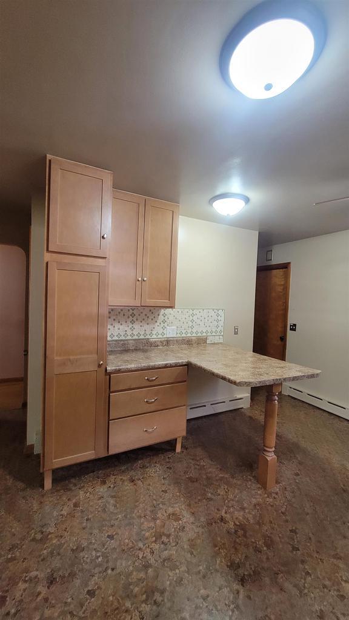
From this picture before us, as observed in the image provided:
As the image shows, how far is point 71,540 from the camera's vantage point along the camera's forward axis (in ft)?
4.84

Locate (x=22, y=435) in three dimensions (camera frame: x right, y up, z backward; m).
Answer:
(-1.54, -1.27, -2.58)

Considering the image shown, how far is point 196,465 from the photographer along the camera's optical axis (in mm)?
2205

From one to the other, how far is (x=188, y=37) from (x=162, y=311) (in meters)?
2.21

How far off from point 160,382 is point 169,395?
0.16 meters

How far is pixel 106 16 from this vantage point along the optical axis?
90cm

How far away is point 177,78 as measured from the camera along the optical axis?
3.69 ft

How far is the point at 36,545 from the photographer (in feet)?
4.73

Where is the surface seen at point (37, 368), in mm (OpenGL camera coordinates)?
(-1257, -535, -2322)

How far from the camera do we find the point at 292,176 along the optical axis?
6.42 ft

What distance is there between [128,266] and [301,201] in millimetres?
1756

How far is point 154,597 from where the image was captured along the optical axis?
3.96 ft

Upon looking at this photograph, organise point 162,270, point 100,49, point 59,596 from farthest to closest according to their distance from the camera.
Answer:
point 162,270
point 59,596
point 100,49

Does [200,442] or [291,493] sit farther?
[200,442]

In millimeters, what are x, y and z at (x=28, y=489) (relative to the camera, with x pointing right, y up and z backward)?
(-1073, -1323, -1867)

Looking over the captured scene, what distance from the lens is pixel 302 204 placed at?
98.0 inches

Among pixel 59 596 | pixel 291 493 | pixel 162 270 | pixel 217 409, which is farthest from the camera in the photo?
pixel 217 409

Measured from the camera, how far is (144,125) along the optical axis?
1439mm

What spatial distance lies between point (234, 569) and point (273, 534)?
368 mm

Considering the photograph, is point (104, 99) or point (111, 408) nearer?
point (104, 99)

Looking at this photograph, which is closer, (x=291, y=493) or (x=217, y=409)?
(x=291, y=493)

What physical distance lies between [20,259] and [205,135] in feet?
12.7

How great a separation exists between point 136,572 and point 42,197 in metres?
2.76
